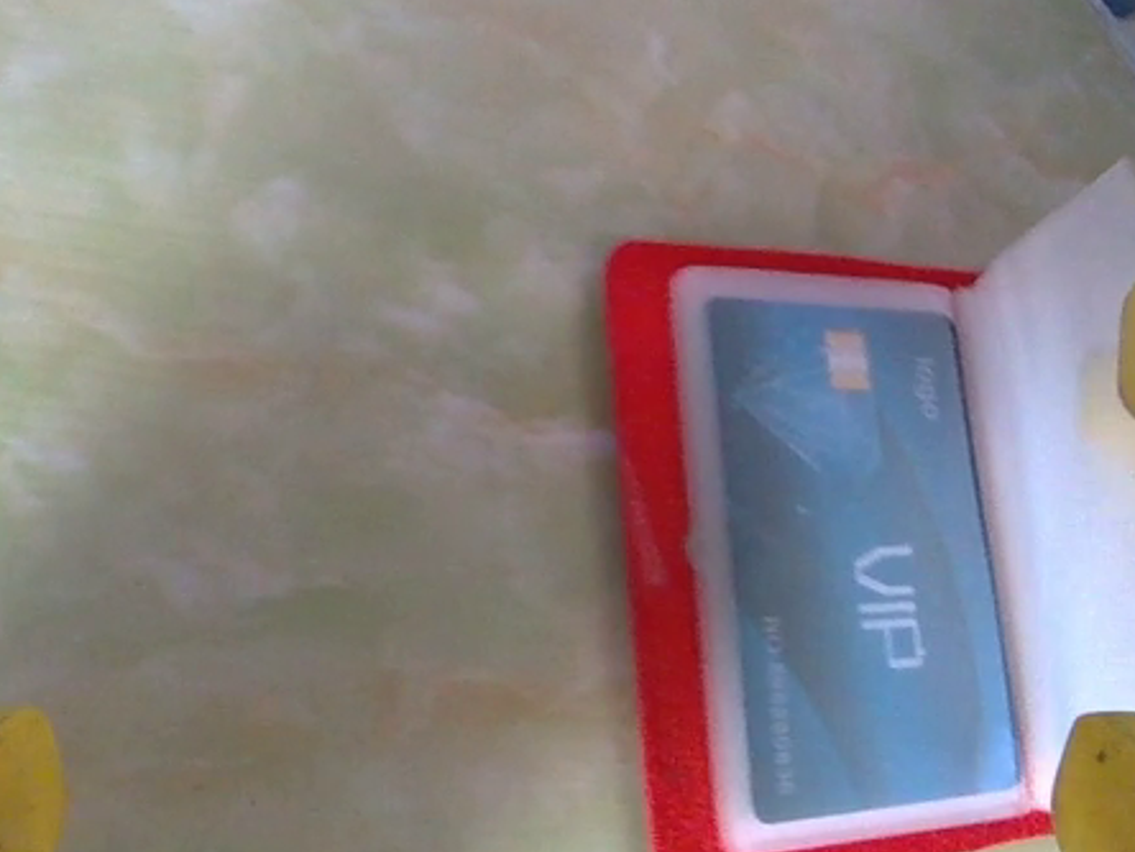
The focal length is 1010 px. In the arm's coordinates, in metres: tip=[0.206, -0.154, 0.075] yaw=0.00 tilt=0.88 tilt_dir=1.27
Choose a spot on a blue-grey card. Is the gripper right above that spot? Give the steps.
Blue-grey card: pixel (870, 651)
Where the gripper would land: (415, 705)
Gap right in the image ≈ 0.074 m
Gap up in the image ≈ 0.009 m
Image right, in the arm's axes = (cos(yaw), sin(yaw)) = (cos(0.00), sin(0.00)) = (1.000, 0.000)
Image up, in the arm's axes = (-sin(yaw), cos(yaw)) = (0.000, 1.000)
Move = gap right · image right + gap up · image up = 0.074 · (1.000, 0.000) + 0.009 · (0.000, 1.000) = (0.074, 0.009) m
Target = tip + move = (0.206, -0.154) + (0.074, 0.009) = (0.280, -0.145) m
Length of the move = √(0.074² + 0.009²) = 0.075 m
Lined up (within 0.02 m)? 0.075 ≥ 0.02, so no
